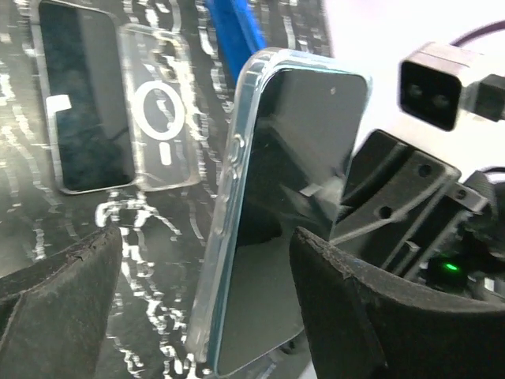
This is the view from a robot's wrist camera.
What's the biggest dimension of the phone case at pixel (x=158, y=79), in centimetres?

15.5 cm

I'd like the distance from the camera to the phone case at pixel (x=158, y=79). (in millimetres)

333 mm

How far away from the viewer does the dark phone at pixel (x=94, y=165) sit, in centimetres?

27.7 cm

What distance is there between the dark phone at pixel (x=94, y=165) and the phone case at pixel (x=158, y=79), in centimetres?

11.4 cm

